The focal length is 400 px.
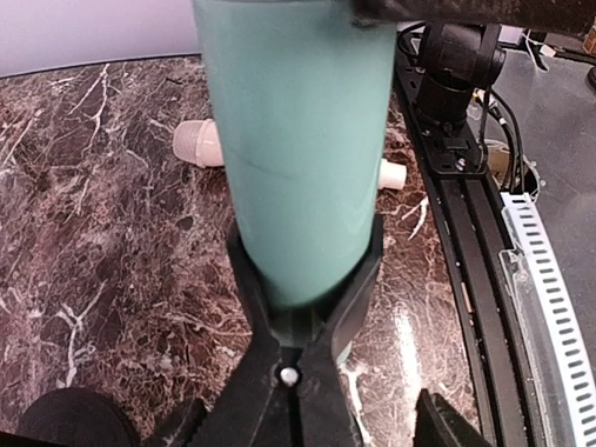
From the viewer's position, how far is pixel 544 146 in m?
0.45

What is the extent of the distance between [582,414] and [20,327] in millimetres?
505

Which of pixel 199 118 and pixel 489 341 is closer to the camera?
pixel 489 341

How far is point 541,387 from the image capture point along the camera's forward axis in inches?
11.10

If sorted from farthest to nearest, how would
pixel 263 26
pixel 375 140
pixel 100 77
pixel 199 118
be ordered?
pixel 100 77
pixel 199 118
pixel 375 140
pixel 263 26

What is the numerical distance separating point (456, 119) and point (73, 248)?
16.99 inches

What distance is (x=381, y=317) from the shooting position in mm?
325

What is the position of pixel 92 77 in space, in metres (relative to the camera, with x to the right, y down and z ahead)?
(-0.300, -0.209, 0.507)

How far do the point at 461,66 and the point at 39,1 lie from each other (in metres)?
0.63

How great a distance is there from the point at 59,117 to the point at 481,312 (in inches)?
21.26

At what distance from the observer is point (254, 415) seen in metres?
0.07

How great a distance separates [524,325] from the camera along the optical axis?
31.5cm

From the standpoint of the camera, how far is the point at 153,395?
0.28 meters

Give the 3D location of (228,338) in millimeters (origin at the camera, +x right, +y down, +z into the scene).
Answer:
(-55, 92, 312)

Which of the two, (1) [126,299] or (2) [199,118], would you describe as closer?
(1) [126,299]

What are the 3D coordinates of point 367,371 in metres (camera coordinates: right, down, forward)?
(0.054, 0.116, 0.299)

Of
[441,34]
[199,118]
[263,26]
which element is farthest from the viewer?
[199,118]

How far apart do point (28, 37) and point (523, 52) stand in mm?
865

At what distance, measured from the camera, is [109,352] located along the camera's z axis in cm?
29.7

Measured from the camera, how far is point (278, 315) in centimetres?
9.7

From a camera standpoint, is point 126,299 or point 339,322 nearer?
point 339,322

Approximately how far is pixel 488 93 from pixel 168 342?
445mm

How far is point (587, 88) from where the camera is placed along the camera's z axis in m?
0.54
